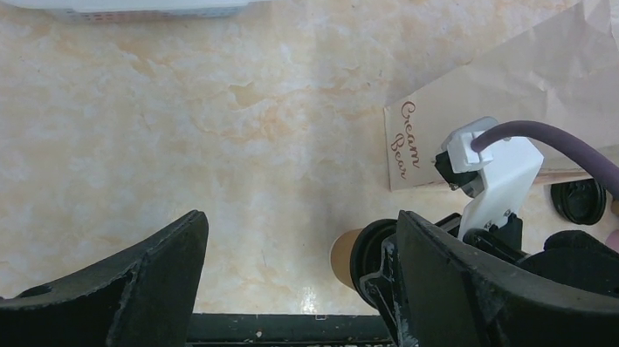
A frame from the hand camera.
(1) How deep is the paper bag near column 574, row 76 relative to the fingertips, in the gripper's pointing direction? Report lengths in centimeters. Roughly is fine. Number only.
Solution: 15
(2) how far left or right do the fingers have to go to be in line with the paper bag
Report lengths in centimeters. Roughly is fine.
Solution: 20 right
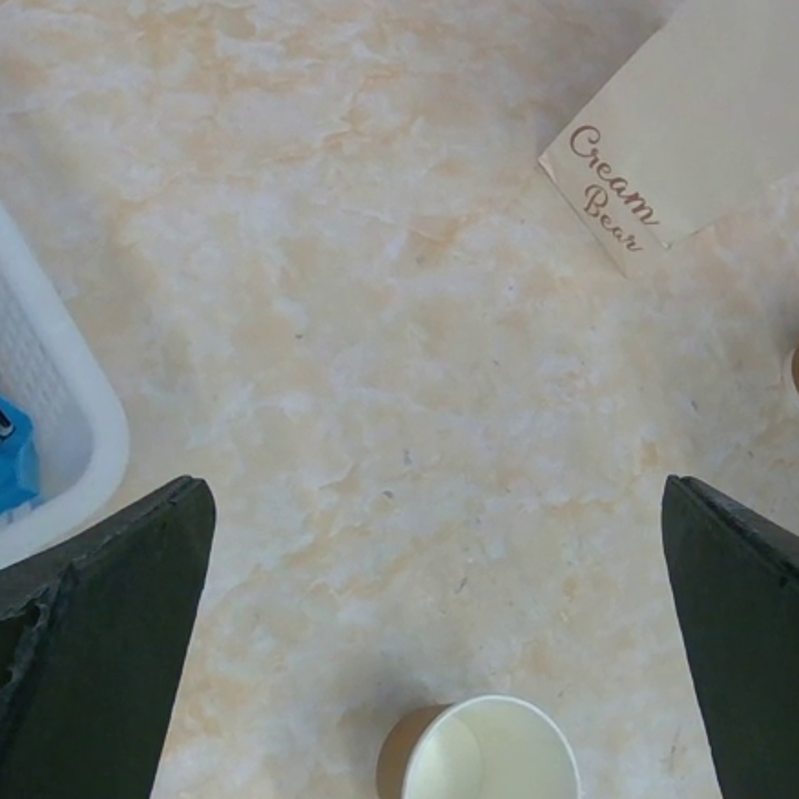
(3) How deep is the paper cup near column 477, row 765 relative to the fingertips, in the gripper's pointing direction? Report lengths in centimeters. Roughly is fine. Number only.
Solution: 5
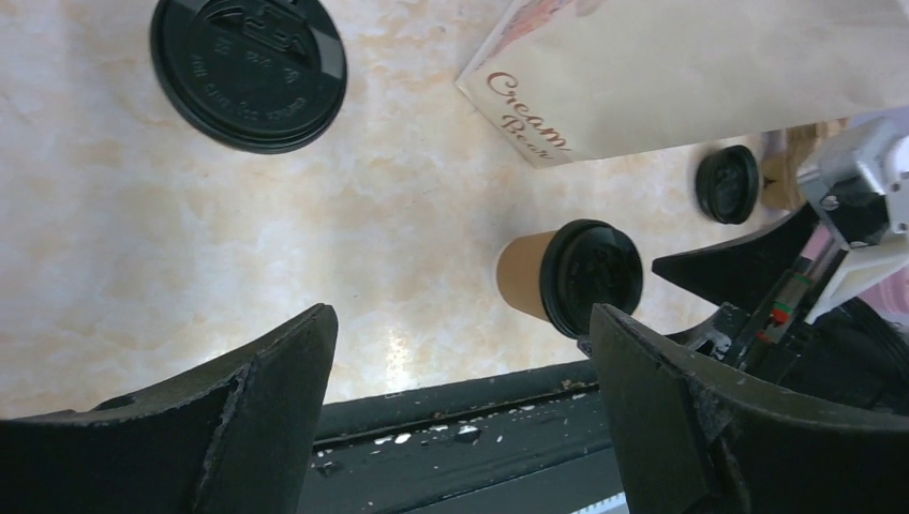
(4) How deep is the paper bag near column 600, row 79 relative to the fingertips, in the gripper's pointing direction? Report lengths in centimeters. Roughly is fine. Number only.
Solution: 19
